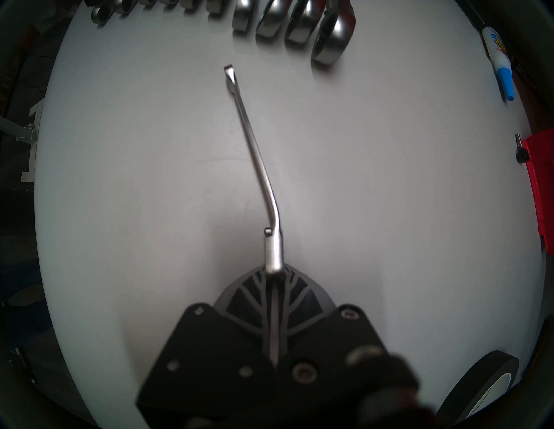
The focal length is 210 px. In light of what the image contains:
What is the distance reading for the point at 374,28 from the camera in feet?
0.446

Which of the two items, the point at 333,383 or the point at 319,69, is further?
the point at 319,69

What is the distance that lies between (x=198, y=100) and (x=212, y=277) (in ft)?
0.344

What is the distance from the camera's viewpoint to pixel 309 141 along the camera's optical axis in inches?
4.93

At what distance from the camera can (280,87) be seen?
0.125m

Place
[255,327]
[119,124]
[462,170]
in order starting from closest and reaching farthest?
1. [255,327]
2. [119,124]
3. [462,170]

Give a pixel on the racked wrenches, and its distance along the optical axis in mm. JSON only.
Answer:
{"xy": [298, 23], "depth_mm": 106}

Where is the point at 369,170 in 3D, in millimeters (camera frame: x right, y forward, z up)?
(60, 128, 26)

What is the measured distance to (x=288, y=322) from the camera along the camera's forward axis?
2.78 inches

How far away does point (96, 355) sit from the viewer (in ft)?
0.346

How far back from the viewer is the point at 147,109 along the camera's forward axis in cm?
11.7

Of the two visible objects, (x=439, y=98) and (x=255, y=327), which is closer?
(x=255, y=327)

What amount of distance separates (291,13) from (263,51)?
0.043 metres

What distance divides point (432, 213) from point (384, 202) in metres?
0.039

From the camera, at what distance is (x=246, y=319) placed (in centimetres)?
7.6

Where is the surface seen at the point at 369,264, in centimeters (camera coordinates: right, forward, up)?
(5.9, 12.5, -3.2)

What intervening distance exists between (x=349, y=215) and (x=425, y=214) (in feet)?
0.183

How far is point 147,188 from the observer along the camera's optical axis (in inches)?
4.52
